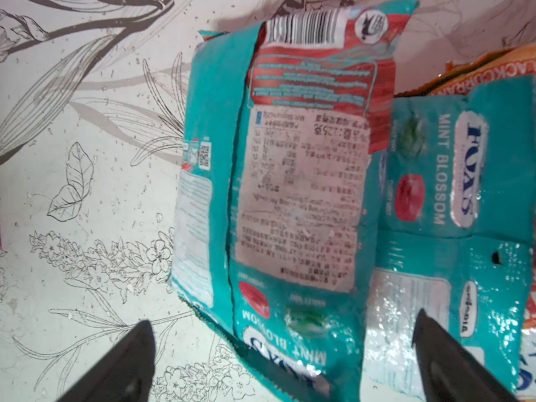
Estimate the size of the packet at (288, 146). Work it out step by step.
Real size: about 13.8 cm
Edge pixels: (256, 378), (307, 12)
Size in the image = sqrt((307 - 256)^2 + (378 - 12)^2) = 370 px
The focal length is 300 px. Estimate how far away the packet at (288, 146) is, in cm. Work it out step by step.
Distance from the camera = focal length * real size / size in the image = 300 * 13.8 / 370 = 11.2 cm
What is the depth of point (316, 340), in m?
0.108
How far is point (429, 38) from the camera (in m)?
0.160
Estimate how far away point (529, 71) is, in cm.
11.6
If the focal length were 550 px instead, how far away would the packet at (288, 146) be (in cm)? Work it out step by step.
Distance from the camera = focal length * real size / size in the image = 550 * 13.8 / 370 = 20.5 cm
